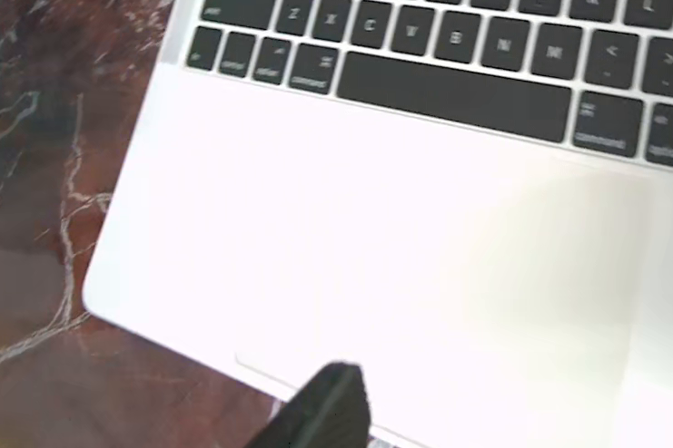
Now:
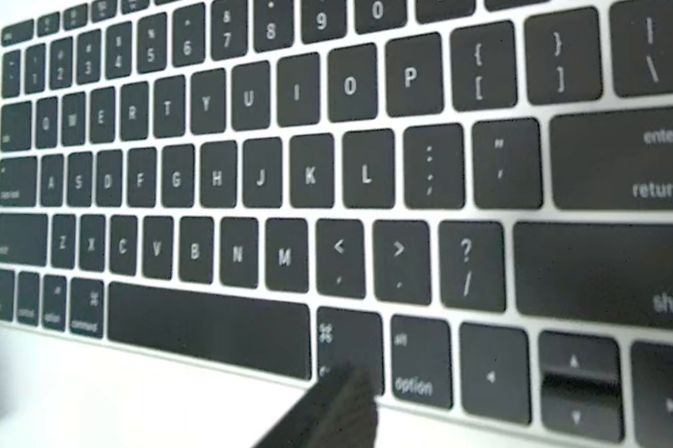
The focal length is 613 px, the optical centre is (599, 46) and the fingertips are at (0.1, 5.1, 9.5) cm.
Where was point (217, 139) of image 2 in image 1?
out of view
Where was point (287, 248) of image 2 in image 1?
[558, 46]
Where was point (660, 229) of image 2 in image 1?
out of view
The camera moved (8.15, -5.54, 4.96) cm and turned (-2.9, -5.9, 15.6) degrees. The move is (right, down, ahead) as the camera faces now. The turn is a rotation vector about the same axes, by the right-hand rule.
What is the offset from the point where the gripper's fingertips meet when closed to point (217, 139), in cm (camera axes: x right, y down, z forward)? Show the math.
In image 1: out of view, so can't triangulate
Depth by eye: about 16.6 cm
Right of the camera = (x - centre x) * depth / focal length = (217 - 599) * 16.6 / 613 = -10.3 cm
Down from the camera = (y - centre y) * depth / focal length = (139 - 46) * 16.6 / 613 = 2.5 cm
From the fingertips = (right, down, depth) - fingertips = (-10.3, 2.5, 16.6) - (0.1, 5.1, 9.5) = (-10.4, -2.6, 7.1) cm
Between the fingers? no
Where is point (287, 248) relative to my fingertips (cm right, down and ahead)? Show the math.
In image 1: (558, 46)
Lens distortion: small
Without the rotation = (558, 46) rotated by (2.9, 5.9, -15.6) degrees = (618, 18)
Shift in x = 618 - 287 = 331 px
Pixels from centre = 618 - 599 = 19 px
Depth = (focal length * move right - pixels from centre * move ahead) / shift = (613 * 8.15 - 19 * 4.96) / 331 = (4995.95 - 94.24) / 331 = 4901.71 / 331 = 14.8 cm
Right of the camera: about -7.5 cm
Down from the camera: about 4.5 cm
From the fingertips = (right, down, depth) - fingertips = (-7.5, 4.5, 14.8) - (0.1, 5.1, 9.5) = (-7.6, -0.6, 5.3) cm
Between the fingers? no
